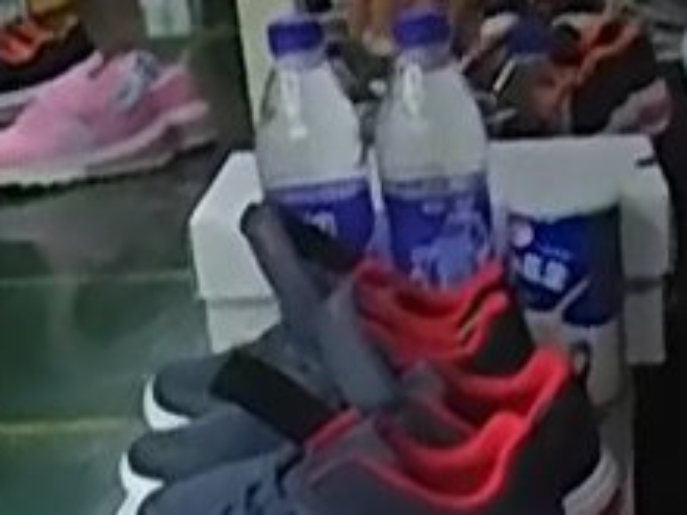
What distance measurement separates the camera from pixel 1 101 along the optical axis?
2.312 metres

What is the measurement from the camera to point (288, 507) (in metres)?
0.734

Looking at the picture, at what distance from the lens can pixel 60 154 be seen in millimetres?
1889

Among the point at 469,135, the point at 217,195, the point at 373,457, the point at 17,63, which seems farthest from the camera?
the point at 17,63

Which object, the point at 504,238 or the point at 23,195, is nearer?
the point at 504,238

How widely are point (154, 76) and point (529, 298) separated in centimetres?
97.9

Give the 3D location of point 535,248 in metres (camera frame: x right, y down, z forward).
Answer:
(0.108, -0.005, 1.032)

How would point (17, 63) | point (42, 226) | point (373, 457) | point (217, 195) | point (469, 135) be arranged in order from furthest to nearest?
point (17, 63) > point (42, 226) > point (217, 195) > point (469, 135) > point (373, 457)

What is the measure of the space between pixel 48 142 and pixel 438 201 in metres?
0.946

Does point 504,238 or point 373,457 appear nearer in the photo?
point 373,457

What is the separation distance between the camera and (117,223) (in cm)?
188.3

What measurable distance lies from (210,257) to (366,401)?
0.326m

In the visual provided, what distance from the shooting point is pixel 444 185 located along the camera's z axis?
3.320ft

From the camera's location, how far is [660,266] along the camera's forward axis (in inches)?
43.35

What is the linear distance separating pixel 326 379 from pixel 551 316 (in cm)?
23.1

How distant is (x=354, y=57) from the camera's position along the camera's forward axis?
1.327 metres

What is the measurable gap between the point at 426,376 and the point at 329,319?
5.0 centimetres

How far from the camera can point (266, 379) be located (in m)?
0.731

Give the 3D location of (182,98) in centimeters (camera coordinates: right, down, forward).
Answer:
(-16.8, -16.7, 196.2)

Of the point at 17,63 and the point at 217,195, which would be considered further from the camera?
the point at 17,63

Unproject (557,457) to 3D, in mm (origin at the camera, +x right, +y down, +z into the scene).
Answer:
(90, 85, 769)

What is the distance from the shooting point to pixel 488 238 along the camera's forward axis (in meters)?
1.045

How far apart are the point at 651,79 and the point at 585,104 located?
0.187 metres
